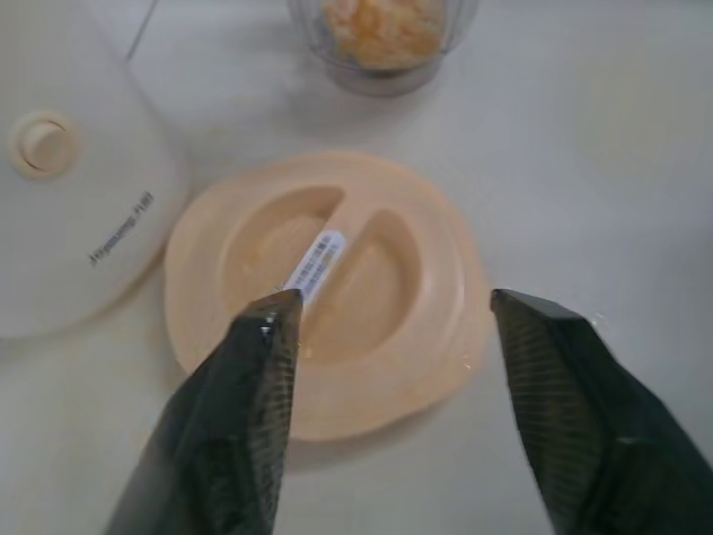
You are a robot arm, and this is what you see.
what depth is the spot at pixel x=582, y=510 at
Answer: 6.4 cm
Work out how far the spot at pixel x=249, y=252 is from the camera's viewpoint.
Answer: 19.7 cm
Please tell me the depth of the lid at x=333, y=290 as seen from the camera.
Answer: 18.1 cm
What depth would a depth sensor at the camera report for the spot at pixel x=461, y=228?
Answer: 19.5 cm
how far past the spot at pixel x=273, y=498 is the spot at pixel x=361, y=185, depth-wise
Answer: 13.5 cm
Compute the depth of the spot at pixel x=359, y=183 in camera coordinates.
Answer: 20.6 cm
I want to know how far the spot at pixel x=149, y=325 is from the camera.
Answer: 19.9 cm
